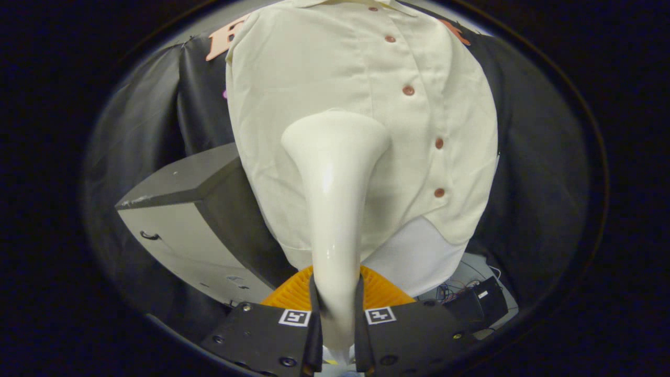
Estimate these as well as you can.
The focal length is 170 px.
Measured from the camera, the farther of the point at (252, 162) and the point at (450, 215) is the point at (450, 215).
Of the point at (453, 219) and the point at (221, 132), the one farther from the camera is the point at (221, 132).
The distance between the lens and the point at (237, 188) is 217 mm.
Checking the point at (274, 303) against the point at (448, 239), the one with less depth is the point at (274, 303).
